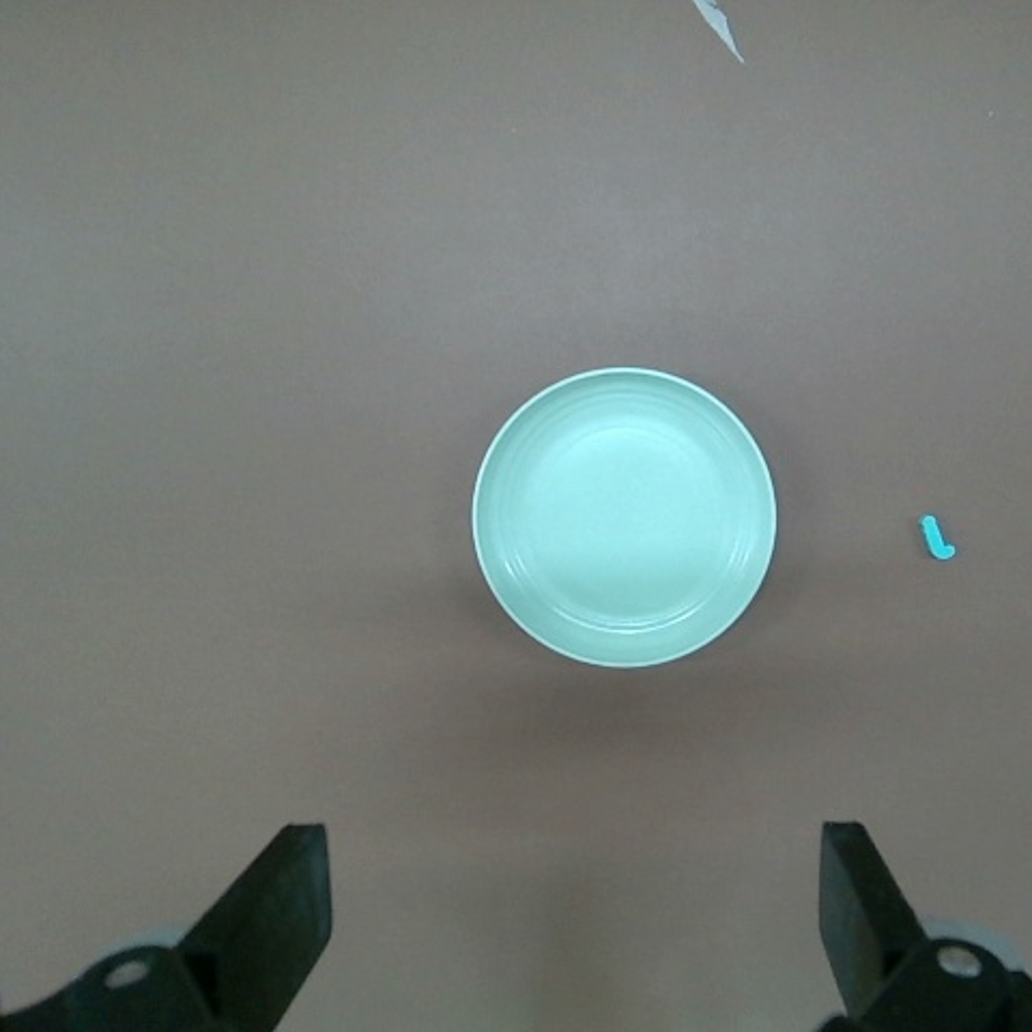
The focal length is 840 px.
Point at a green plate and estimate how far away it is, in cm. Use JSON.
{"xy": [626, 499], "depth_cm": 56.2}
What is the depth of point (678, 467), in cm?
55.8
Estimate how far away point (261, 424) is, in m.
0.561
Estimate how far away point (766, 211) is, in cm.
53.5
